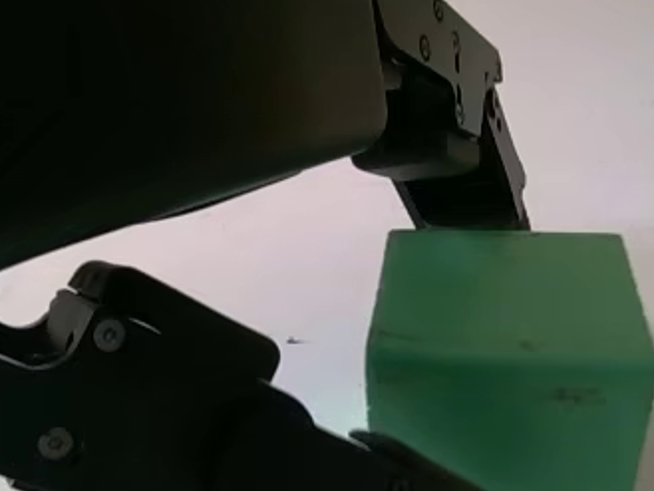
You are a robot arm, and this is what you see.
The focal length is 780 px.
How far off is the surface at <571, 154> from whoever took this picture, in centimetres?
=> roughly 31 centimetres
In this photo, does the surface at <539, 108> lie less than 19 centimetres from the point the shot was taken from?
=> no
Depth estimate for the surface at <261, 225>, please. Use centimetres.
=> roughly 28 centimetres
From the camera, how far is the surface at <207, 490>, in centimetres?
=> roughly 9 centimetres
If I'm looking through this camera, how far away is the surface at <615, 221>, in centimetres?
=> roughly 27 centimetres
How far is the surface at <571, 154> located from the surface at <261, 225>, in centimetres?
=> roughly 13 centimetres
